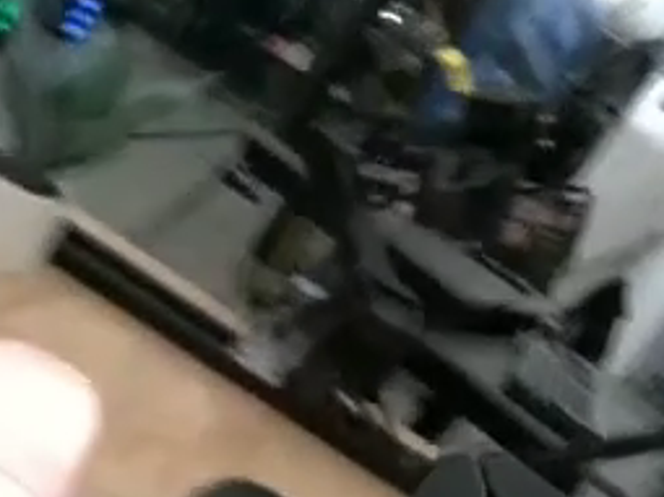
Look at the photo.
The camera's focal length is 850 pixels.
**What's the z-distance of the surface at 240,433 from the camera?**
Around 27.8in.

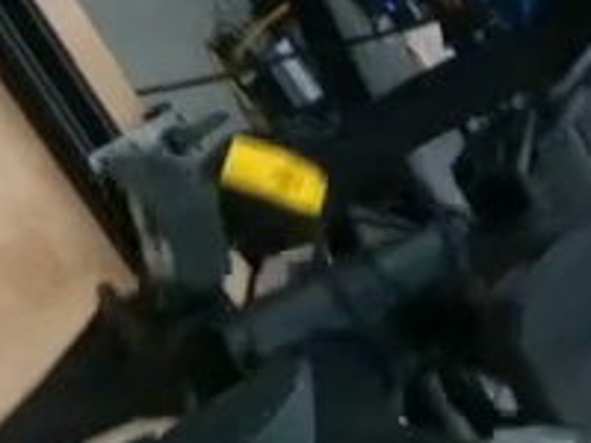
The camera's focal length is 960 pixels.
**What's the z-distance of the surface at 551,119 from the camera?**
Around 15.0in.

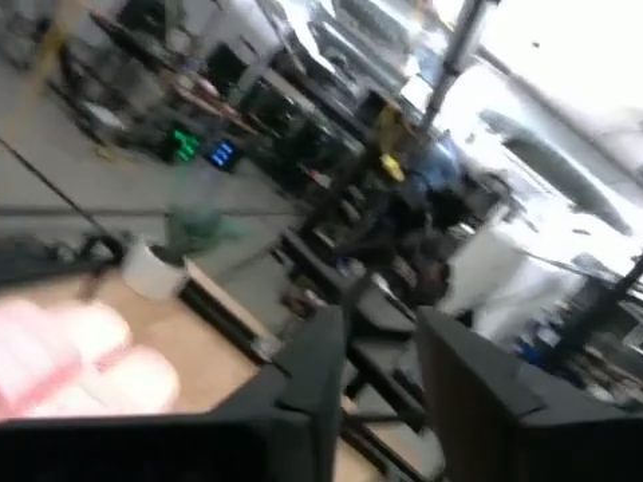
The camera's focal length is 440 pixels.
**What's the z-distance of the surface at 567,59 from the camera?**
Around 126.8in.

